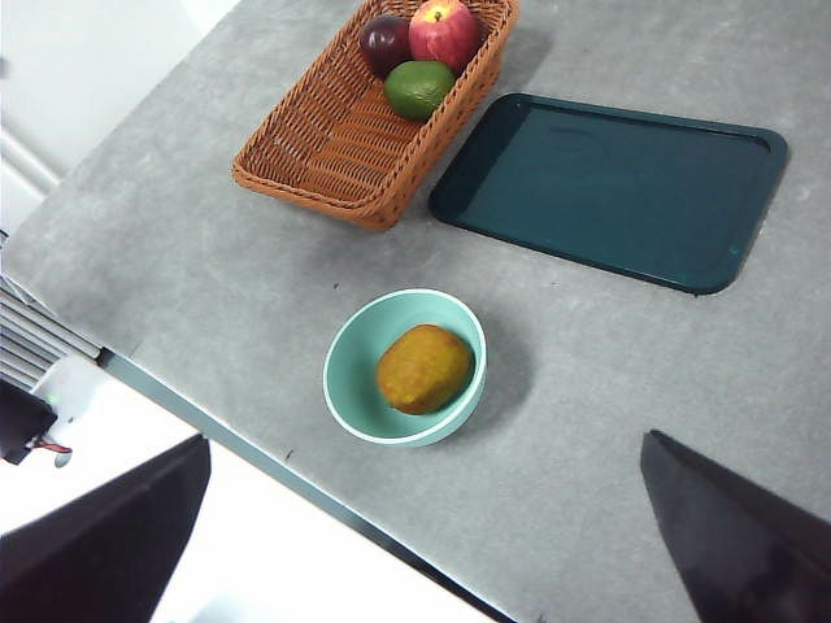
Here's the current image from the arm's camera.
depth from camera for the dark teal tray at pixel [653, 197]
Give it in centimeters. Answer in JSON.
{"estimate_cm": 47.6}
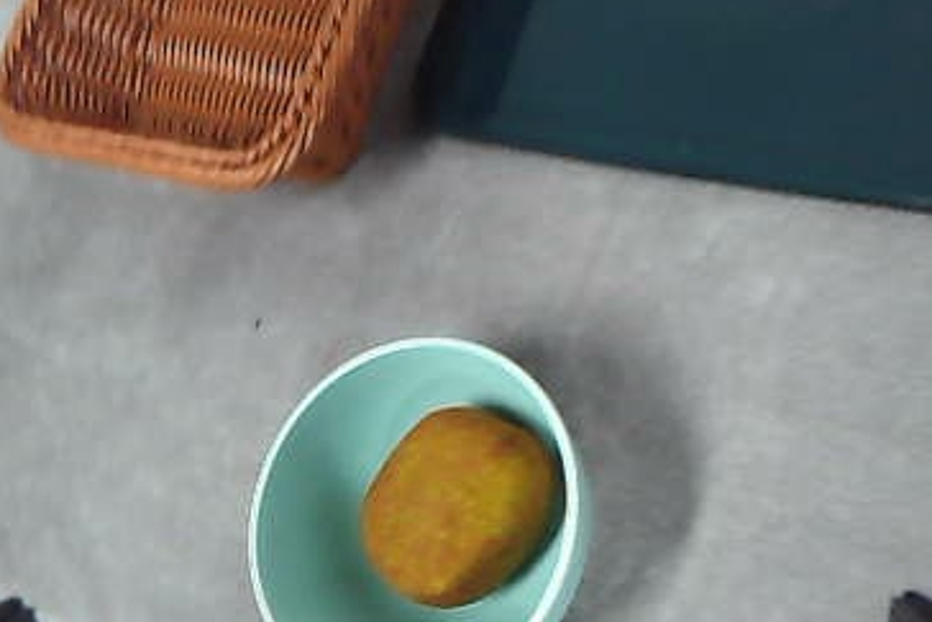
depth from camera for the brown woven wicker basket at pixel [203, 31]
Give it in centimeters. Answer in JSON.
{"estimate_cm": 54.9}
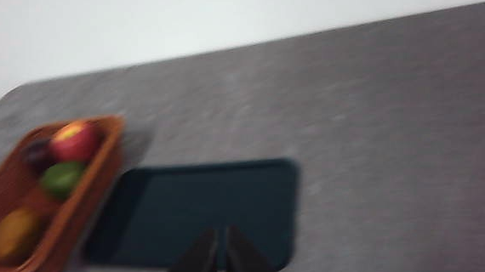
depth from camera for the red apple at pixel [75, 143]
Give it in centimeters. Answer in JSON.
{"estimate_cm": 56.3}
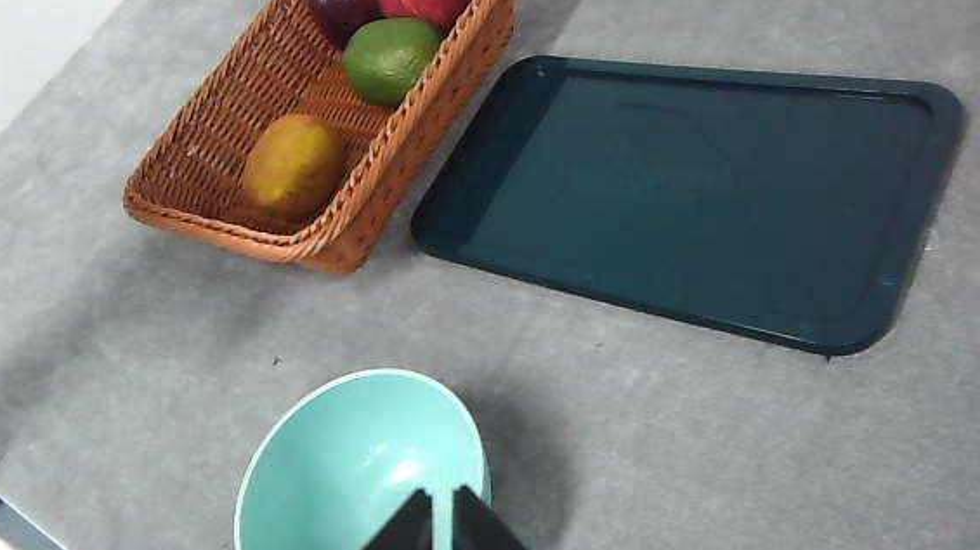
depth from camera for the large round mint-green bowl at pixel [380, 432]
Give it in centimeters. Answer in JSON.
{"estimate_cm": 39.4}
